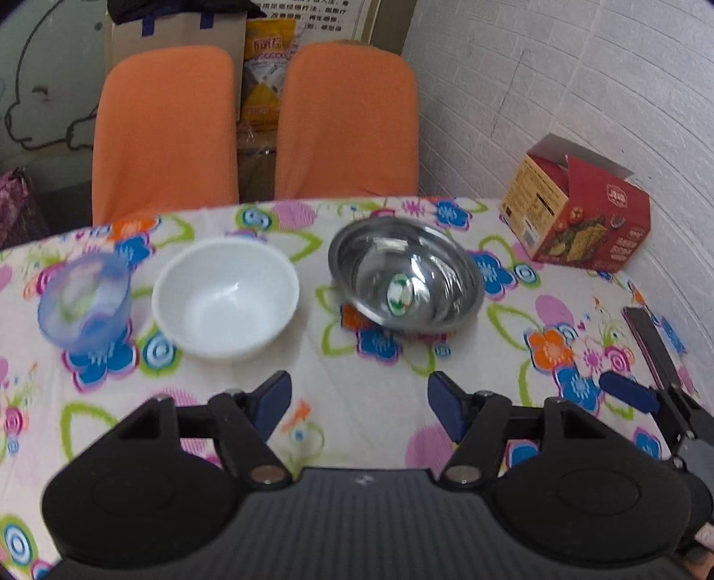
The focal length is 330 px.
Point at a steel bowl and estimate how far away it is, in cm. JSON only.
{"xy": [405, 275], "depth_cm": 32.8}
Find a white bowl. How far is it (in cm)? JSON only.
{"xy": [222, 300], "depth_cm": 28.0}
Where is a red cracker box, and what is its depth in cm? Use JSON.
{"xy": [571, 208], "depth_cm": 35.6}
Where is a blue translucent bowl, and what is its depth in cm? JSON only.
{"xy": [95, 283], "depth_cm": 25.4}
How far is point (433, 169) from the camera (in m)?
1.006
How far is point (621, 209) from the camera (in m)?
0.370
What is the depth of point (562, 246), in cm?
40.6
